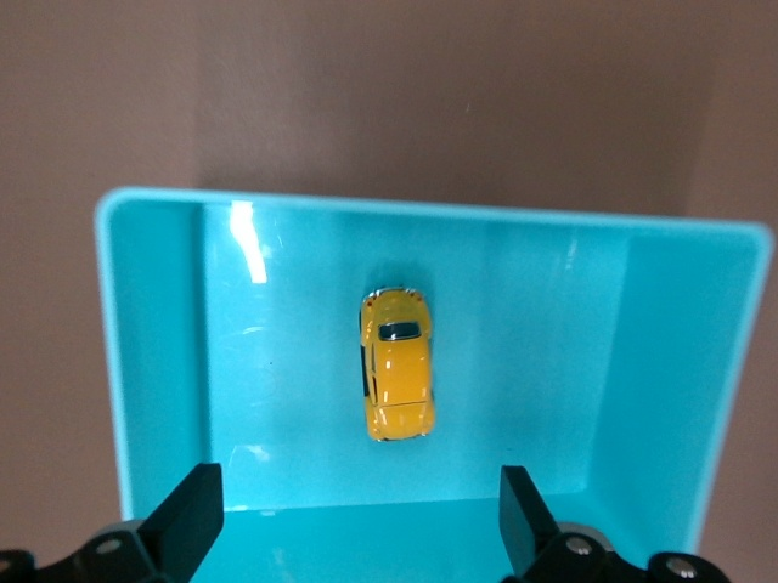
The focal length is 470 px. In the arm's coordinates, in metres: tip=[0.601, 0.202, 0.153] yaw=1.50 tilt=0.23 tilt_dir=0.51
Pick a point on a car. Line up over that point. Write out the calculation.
Car: pixel (395, 322)
Spot straight below the gripper: (347, 324)
Offset right in the picture ≈ 0.028 m
Offset up in the picture ≈ 0.012 m
Picture right, in the arm's axes = (cos(yaw), sin(yaw)) = (cos(1.50), sin(1.50)) = (0.071, 0.997)
Picture up, in the arm's axes = (-sin(yaw), cos(yaw)) = (-0.997, 0.071)
Move = offset right × picture right + offset up × picture up = 0.028 × (0.071, 0.997) + 0.012 × (-0.997, 0.071) = (-0.010, 0.029) m
New position = tip + move = (0.601, 0.202) + (-0.010, 0.029) = (0.591, 0.231) m
Length of the move = √((-0.010)² + 0.029²) = 0.031 m
Lined up to begin with (within 0.02 m)? 0.031 ≥ 0.02, so no
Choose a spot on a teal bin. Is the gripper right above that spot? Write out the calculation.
Teal bin: pixel (590, 345)
Spot straight below the gripper: (347, 324)
Offset right in the picture ≈ 0.181 m
Offset up in the picture ≈ -0.029 m
Picture right, in the arm's axes = (cos(yaw), sin(yaw)) = (cos(1.50), sin(1.50)) = (0.071, 0.997)
Picture up, in the arm's axes = (-sin(yaw), cos(yaw)) = (-0.997, 0.071)
Move = offset right × picture right + offset up × picture up = 0.181 × (0.071, 0.997) + (-0.029) × (-0.997, 0.071) = (0.042, 0.178) m
New position = tip + move = (0.601, 0.202) + (0.042, 0.178) = (0.643, 0.380) m
Length of the move = √(0.042² + 0.178²) = 0.183 m
Lined up (within 0.02 m)? 0.183 ≥ 0.02, so no
